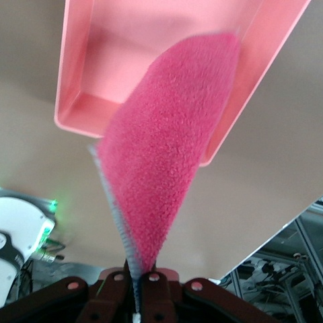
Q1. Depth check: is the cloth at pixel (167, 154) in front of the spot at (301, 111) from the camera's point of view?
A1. Yes

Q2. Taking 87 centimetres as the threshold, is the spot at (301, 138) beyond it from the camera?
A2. No

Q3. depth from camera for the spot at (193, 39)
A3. Roughly 24.1 centimetres.

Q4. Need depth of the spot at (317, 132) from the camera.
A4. It's about 49.8 centimetres away.

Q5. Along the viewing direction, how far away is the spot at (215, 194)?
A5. Somewhere near 61.4 centimetres.

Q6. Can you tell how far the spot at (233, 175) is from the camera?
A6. Close to 57.3 centimetres.

